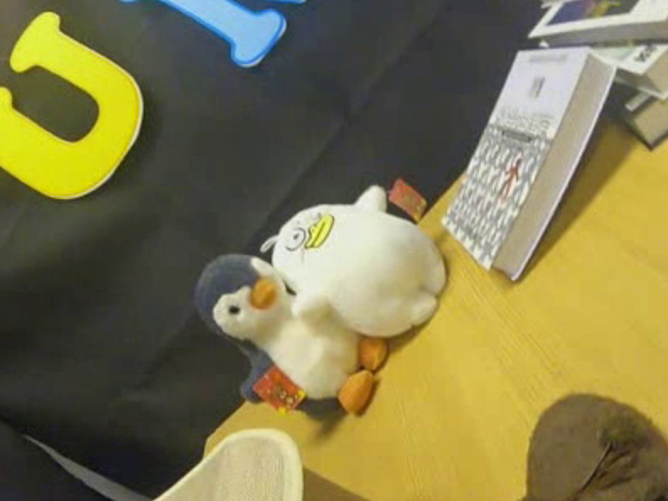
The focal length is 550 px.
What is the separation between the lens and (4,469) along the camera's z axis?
832mm

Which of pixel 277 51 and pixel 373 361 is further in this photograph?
pixel 277 51

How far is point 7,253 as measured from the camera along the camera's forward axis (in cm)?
88.5

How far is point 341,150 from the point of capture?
0.891 metres

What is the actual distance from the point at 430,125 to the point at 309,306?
18.32 inches

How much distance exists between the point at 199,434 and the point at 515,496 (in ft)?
2.634

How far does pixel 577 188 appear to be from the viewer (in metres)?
0.510

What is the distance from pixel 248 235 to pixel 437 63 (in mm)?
459

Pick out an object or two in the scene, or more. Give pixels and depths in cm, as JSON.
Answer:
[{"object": "wooden table", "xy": [655, 290], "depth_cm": 36.1}, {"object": "calendar", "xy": [527, 156], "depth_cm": 51.4}]

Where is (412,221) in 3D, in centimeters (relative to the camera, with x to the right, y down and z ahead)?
(9.7, -4.2, 68.0)

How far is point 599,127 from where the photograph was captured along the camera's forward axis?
52.7cm

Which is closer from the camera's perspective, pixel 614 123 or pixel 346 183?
pixel 614 123

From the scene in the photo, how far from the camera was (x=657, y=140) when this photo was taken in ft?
1.442

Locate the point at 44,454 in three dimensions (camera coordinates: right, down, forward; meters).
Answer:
(-0.576, 0.465, 0.932)

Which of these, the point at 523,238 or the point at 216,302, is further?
the point at 216,302

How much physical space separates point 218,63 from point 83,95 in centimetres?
23.5

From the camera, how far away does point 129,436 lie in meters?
0.989

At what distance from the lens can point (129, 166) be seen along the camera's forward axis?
87.5cm
